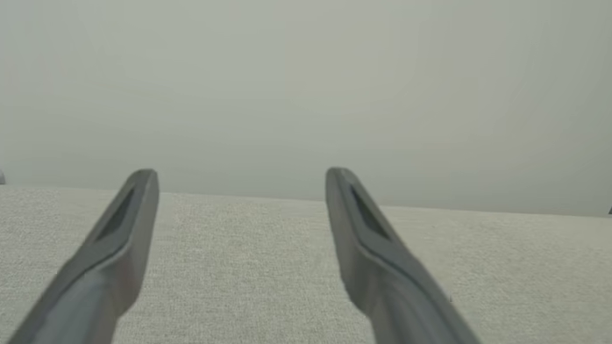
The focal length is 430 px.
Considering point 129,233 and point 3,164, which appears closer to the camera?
point 129,233

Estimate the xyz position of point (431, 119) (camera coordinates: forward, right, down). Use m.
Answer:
(0.758, 0.205, -0.089)

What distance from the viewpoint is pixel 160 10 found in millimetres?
606

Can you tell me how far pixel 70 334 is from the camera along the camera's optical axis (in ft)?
0.20

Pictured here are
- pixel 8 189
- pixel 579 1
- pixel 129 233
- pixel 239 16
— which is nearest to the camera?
pixel 129 233

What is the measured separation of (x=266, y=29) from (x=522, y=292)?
0.47 m

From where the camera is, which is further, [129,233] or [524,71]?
[524,71]

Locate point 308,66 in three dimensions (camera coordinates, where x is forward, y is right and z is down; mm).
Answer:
(683, 3, -168)

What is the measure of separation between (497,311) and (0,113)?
742 mm

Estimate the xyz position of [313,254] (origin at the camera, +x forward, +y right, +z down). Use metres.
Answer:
(0.417, 0.006, 0.078)

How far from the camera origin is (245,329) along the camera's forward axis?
1.028ft

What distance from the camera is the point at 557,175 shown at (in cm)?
84.5

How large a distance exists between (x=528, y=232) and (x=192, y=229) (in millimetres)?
403

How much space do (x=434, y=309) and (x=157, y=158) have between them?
2.285ft

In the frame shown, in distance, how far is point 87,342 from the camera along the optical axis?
6.4 centimetres

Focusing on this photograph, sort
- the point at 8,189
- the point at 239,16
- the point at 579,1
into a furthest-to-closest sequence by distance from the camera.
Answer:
1. the point at 579,1
2. the point at 239,16
3. the point at 8,189

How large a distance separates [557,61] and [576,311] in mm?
468

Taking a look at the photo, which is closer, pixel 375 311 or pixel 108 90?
pixel 375 311

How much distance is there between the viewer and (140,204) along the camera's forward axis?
8.7 cm

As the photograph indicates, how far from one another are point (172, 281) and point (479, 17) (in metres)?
0.60

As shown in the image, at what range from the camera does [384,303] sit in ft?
0.26

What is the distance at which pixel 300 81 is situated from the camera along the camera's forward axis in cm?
69.2

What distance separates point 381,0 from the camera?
65.4 cm
